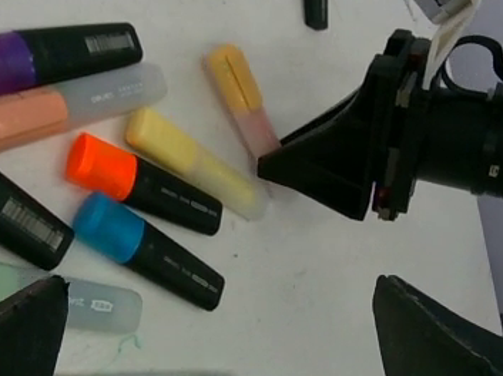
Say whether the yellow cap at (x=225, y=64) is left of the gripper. yes
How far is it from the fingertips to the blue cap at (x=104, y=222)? roughly 14.6cm
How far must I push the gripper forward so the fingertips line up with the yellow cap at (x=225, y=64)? roughly 22.2cm
